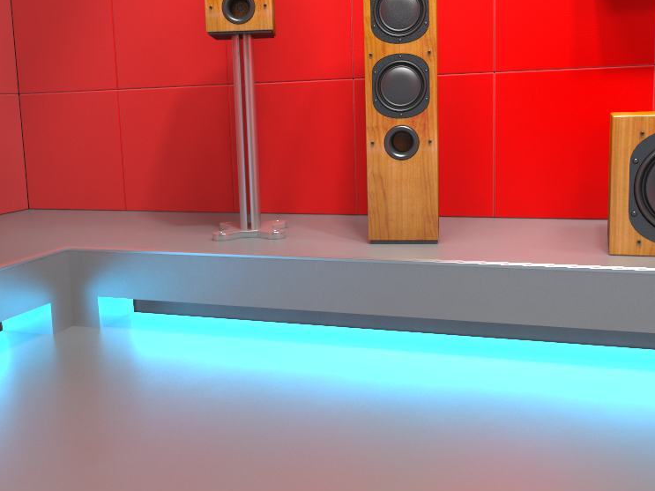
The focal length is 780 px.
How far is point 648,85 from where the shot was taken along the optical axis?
2.52 meters

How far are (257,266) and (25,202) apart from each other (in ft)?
5.37

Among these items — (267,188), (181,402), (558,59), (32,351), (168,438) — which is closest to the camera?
(168,438)

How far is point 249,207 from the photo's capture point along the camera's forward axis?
8.49 feet

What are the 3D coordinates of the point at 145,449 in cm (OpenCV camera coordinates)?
(-36, 41, 156)

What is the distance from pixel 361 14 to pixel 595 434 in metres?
1.73

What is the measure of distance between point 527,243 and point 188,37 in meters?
1.56

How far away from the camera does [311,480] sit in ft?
4.64

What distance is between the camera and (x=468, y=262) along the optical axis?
201 cm

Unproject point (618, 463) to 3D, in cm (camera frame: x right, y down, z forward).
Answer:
(53, 40, 146)

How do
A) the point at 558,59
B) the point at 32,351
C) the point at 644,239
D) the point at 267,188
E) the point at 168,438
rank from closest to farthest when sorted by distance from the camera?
1. the point at 168,438
2. the point at 644,239
3. the point at 32,351
4. the point at 558,59
5. the point at 267,188

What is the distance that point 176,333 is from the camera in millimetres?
2337

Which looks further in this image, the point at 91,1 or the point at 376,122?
the point at 91,1

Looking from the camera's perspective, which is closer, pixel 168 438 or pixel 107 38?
pixel 168 438

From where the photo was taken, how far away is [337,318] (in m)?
2.37

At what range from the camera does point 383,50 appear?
2211 mm

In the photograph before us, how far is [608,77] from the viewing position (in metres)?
2.55

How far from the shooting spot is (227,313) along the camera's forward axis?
2.49 metres

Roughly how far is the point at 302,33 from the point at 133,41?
723 millimetres

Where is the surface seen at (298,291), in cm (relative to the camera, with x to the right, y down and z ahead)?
(-8, 13, 217)

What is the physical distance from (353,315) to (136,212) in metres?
1.23

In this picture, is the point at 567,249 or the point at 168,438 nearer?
the point at 168,438

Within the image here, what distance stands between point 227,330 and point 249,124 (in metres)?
0.64
